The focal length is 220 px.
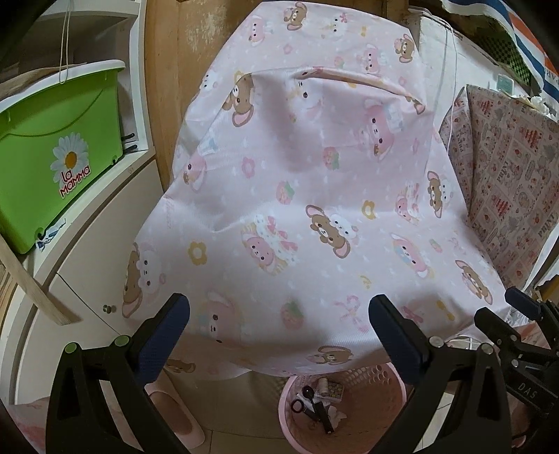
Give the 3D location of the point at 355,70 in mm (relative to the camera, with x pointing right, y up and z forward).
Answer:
(168, 355, 348)

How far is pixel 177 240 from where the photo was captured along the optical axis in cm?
24.8

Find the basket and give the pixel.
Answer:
[370,411]

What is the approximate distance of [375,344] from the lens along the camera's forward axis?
17.9 cm

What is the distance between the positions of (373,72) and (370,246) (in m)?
0.389

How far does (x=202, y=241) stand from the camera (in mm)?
261

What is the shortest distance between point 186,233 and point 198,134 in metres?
0.176

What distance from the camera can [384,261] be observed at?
0.835 ft

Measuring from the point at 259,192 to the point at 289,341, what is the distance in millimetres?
190

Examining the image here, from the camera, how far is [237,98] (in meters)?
0.223

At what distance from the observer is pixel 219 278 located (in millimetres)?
226

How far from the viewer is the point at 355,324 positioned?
0.190 metres

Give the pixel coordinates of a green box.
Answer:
(52,167)

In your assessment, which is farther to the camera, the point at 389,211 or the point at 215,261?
the point at 389,211

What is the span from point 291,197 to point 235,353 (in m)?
0.214

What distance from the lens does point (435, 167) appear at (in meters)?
0.318

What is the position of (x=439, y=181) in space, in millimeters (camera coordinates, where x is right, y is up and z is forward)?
(319, 102, 328)

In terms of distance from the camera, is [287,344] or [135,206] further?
[135,206]

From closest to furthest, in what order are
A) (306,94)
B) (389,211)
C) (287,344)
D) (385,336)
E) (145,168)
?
(385,336)
(287,344)
(306,94)
(389,211)
(145,168)
